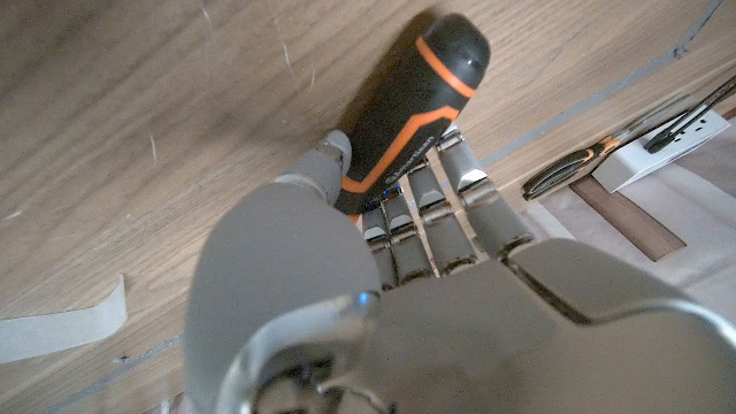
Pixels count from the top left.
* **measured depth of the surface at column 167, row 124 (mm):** 85
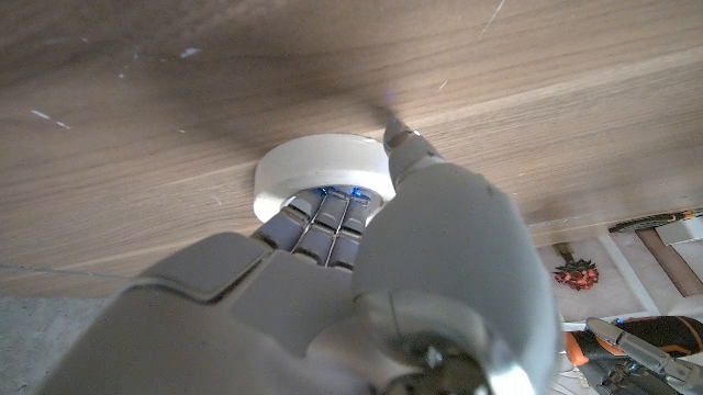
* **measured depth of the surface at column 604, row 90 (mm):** 144
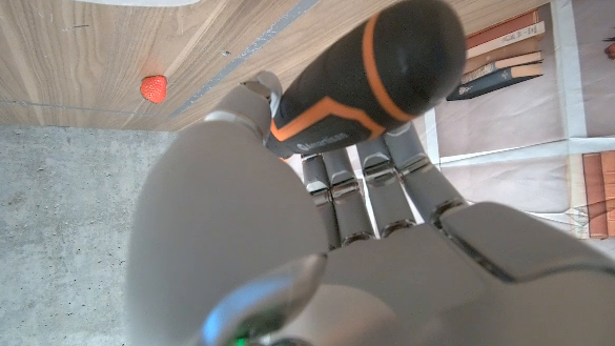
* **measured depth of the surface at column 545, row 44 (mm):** 327
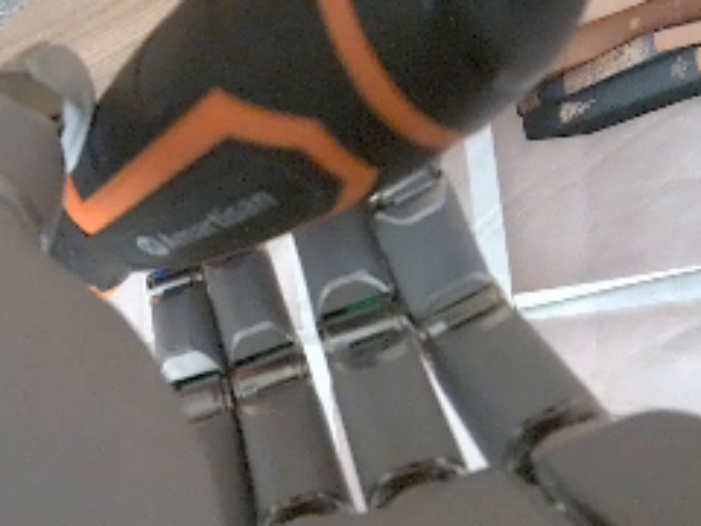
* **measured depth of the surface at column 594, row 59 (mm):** 461
